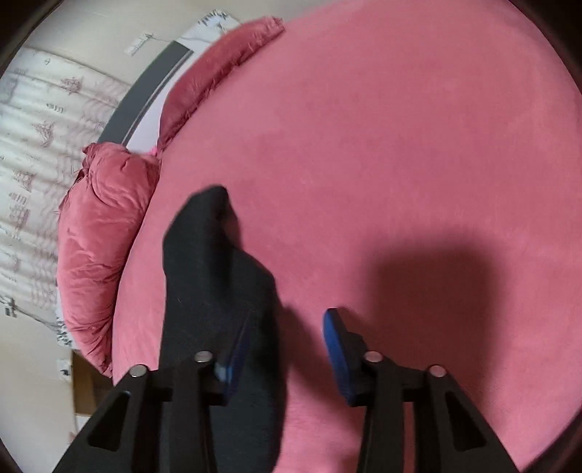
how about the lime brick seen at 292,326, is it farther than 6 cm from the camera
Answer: I can't tell, because I don't see any lime brick.
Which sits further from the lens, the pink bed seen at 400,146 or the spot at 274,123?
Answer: the spot at 274,123
